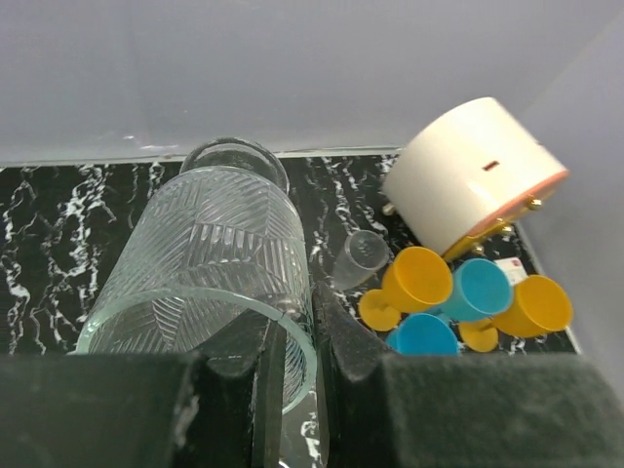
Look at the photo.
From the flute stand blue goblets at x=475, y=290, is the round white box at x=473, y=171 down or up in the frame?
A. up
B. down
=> A
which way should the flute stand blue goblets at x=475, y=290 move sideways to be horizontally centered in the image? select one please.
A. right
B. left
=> B
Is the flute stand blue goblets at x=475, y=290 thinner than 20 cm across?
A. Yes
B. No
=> A
